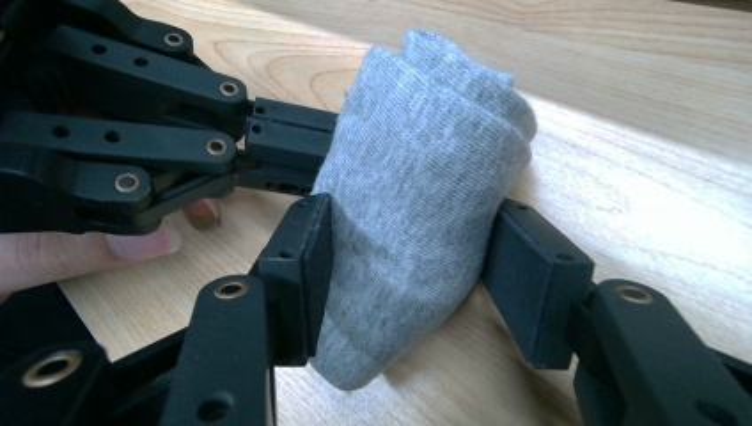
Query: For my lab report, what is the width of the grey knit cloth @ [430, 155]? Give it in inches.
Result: 1.6
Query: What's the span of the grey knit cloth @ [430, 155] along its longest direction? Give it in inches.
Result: 3.0
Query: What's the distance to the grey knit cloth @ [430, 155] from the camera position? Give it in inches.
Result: 2.9
